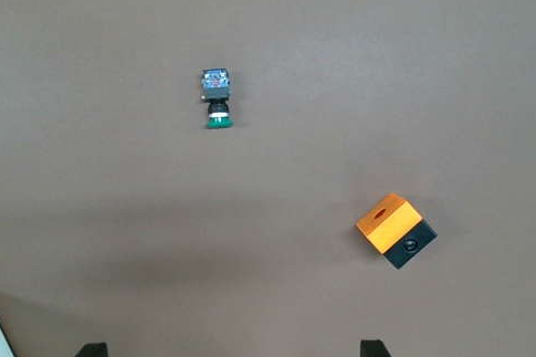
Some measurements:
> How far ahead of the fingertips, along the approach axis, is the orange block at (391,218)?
Approx. 39.8 cm
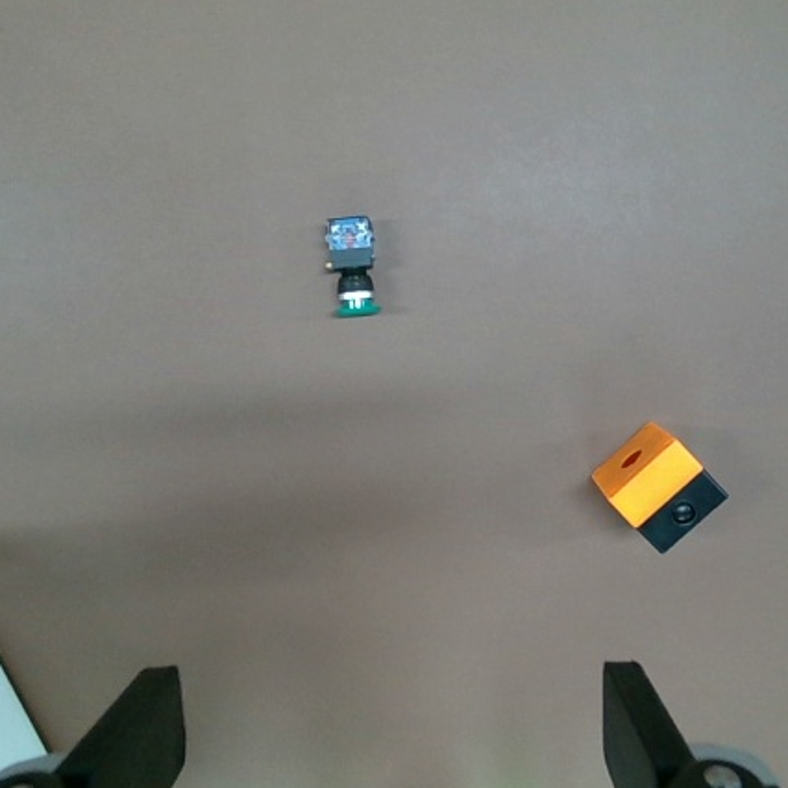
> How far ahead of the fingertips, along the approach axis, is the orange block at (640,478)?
Approx. 39.2 cm
